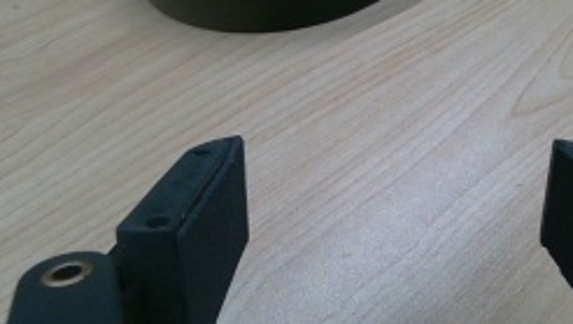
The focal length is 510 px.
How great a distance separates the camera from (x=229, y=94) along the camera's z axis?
8.20 inches

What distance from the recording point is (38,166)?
0.644 feet

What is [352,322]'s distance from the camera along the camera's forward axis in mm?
139

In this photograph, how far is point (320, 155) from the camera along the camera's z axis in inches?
7.09

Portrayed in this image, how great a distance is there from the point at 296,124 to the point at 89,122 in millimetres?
83

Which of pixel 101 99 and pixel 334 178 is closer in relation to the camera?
pixel 334 178

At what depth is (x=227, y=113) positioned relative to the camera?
0.661ft

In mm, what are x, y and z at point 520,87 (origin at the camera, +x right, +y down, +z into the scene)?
(92, -29, 187)

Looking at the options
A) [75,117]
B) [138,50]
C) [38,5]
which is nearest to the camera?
[75,117]

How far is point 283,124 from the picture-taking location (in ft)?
0.632

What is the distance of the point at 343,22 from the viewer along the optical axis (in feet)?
0.758

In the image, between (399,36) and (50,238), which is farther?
(399,36)

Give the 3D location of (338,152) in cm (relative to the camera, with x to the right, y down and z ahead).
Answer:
(1.9, -0.3, 17.9)

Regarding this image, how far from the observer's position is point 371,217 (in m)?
0.159

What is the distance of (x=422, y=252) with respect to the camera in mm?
149

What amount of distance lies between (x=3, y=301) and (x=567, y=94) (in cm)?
20.2

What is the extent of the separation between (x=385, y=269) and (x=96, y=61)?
0.162 metres

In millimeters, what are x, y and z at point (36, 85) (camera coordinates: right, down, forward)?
(-107, -33, 230)

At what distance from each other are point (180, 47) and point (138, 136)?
0.055 meters

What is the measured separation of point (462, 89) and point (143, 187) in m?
0.124

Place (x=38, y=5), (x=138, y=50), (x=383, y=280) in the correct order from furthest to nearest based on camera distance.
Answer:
(x=38, y=5) > (x=138, y=50) > (x=383, y=280)

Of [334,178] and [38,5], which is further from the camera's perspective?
[38,5]

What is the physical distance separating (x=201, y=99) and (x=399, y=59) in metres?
0.083
